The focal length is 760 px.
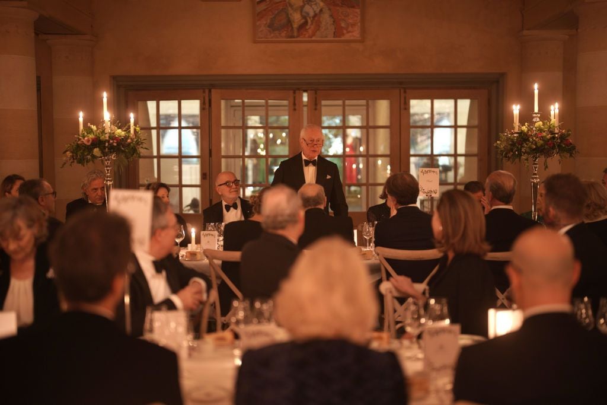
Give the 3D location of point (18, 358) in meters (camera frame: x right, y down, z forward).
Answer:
(-0.80, 0.44, 2.12)

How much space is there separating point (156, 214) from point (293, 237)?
69 cm

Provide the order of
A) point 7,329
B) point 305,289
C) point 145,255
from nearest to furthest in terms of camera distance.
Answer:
point 305,289
point 7,329
point 145,255

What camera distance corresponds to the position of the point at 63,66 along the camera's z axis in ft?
32.3

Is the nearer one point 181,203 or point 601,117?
point 601,117

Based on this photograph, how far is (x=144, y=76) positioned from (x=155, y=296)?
681 cm

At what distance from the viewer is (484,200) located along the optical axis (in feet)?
23.7

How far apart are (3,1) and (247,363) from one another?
689cm

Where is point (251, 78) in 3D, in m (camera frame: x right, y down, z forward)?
(-0.69, -1.63, 9.95)

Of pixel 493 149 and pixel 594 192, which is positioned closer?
pixel 594 192

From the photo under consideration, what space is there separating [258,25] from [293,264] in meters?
6.66

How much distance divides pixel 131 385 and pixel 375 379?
0.70m

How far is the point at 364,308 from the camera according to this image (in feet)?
6.19

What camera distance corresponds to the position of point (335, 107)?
33.3 feet

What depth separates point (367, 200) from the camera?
10242mm

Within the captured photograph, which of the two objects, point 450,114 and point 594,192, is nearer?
point 594,192

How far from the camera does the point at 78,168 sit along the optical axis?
9992 mm

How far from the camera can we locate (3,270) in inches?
145

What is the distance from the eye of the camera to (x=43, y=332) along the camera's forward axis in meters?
2.12

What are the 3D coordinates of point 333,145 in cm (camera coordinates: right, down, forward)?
(40, -76, 1018)

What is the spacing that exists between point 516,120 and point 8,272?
496cm

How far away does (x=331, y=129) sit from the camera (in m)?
10.1

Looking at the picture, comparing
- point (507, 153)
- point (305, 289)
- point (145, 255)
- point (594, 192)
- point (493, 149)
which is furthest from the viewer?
point (493, 149)
